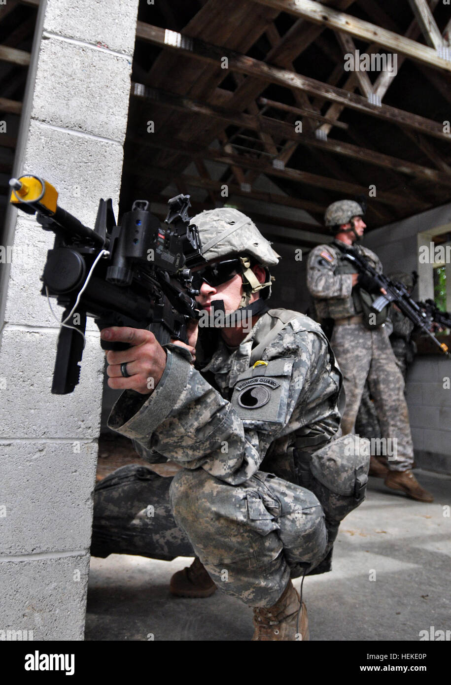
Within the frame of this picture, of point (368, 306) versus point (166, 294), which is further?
point (368, 306)

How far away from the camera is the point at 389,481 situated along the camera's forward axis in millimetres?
3662

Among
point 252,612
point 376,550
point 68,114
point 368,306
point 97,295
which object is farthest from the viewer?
point 368,306

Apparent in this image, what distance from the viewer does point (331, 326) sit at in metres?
4.18

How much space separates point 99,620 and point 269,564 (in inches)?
25.9

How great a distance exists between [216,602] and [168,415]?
107cm

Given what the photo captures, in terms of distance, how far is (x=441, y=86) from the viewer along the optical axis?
13.7ft

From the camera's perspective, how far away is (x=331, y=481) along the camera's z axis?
1418mm

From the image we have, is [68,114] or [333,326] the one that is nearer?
[68,114]

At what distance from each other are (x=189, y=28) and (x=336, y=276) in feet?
6.62

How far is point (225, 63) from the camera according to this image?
3047 mm

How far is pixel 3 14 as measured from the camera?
137 inches

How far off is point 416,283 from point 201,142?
2.74 meters

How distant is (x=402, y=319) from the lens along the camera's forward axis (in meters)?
4.86

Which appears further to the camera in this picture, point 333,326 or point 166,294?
point 333,326

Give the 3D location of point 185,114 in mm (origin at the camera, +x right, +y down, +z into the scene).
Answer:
(-324, -1856, 3799)

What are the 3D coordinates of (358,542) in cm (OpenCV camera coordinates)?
(70, 105, 244)

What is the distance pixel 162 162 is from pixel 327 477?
12.8 ft

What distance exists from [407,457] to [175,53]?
11.1 feet

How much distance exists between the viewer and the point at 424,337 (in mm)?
4797

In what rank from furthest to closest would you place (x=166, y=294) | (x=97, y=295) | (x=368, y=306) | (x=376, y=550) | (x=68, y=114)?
(x=368, y=306)
(x=376, y=550)
(x=68, y=114)
(x=166, y=294)
(x=97, y=295)

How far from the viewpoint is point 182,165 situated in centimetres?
462

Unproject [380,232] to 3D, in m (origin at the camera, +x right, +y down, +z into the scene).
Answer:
(1.93, -1.37, 5.82)
